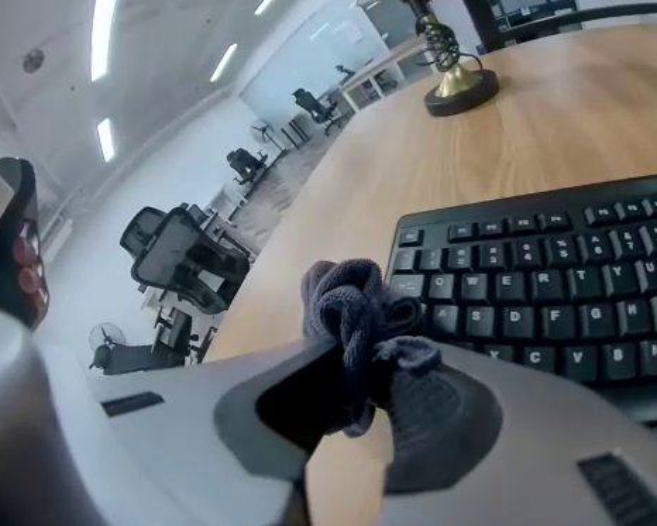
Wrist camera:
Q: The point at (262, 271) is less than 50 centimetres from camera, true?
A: yes
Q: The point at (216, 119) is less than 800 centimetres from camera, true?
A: yes
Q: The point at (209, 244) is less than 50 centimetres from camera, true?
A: no
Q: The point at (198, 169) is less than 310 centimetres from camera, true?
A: no
